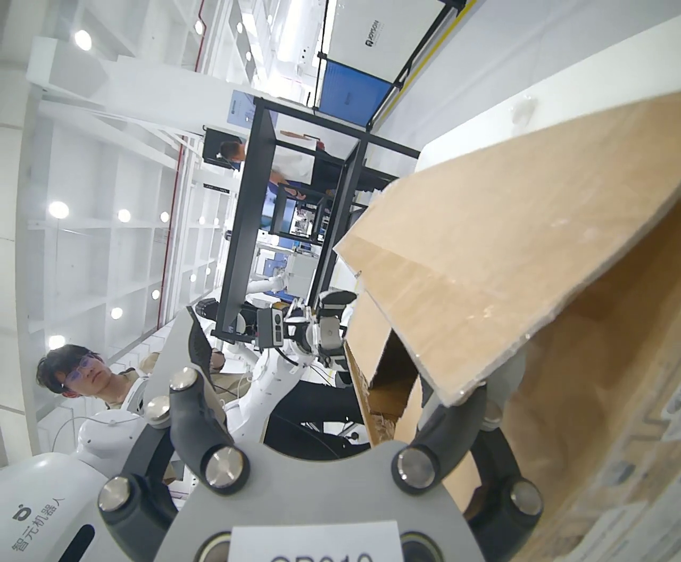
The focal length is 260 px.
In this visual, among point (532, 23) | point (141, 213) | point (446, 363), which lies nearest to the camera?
point (446, 363)

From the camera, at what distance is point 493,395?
0.259 feet

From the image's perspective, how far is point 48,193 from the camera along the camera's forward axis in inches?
142.85

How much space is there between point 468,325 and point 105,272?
647.1 centimetres

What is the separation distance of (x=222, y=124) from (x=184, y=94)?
59.6 cm

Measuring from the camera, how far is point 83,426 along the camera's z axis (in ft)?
1.585

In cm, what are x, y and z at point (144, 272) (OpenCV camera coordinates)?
(-410.2, -22.7, 559.1)

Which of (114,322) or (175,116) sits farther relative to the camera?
(114,322)

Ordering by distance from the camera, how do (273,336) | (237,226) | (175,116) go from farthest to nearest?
(175,116), (237,226), (273,336)

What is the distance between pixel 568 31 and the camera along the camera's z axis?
36.21 inches

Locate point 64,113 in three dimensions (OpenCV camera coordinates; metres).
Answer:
(-3.942, -2.536, 3.422)

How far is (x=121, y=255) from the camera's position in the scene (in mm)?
5045

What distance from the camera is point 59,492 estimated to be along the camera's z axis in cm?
32.1

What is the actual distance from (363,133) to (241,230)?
1.629ft

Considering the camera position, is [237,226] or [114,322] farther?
[114,322]

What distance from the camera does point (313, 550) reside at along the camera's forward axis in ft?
0.147

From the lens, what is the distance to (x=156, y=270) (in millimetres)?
5872

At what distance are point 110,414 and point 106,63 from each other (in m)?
4.848

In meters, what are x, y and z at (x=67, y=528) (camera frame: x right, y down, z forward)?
(-0.336, 0.311, 0.289)

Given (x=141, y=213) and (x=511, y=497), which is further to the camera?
(x=141, y=213)

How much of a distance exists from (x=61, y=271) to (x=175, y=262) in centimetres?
193.7

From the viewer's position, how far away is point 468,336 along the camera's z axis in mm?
87

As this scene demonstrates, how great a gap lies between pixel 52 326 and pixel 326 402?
5429 millimetres
